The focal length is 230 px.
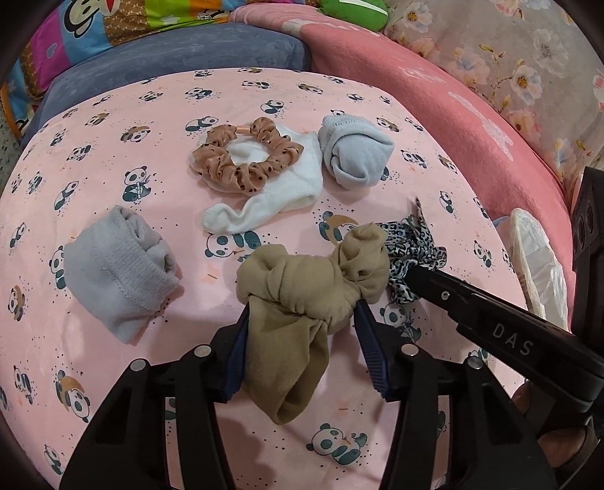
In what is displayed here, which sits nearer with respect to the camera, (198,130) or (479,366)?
(479,366)

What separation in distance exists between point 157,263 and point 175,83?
10.88 inches

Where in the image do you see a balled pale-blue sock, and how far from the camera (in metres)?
(355, 155), 0.147 metres

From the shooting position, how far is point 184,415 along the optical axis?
0.149 feet

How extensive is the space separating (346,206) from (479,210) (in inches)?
8.08

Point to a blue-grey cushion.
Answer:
(170, 57)

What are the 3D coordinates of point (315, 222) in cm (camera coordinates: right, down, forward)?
(0.6, -1.7, 16.1)

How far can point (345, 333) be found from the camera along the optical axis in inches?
5.14

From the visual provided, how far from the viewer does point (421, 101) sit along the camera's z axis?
37.0 centimetres

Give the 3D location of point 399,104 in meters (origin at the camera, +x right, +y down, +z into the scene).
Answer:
(0.167, -0.257, 0.340)

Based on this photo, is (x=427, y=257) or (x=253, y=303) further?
(x=427, y=257)

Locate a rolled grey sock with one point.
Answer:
[117, 271]

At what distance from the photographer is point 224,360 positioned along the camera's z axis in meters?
0.074

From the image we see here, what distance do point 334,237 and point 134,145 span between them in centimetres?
19.6

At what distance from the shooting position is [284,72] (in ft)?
0.921

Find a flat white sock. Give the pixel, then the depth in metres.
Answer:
(272, 204), 0.141 metres

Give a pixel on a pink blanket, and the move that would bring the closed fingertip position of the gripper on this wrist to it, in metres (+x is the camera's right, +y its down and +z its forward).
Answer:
(434, 106), offset (0.258, -0.321, 0.225)

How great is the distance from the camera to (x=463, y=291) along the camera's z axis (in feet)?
0.328

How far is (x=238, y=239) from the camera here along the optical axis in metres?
0.140

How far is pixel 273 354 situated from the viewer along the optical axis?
9.3cm

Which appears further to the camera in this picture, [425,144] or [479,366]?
[425,144]

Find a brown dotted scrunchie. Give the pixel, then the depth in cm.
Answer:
(245, 158), 14.4 cm

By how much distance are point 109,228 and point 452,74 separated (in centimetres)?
123.4
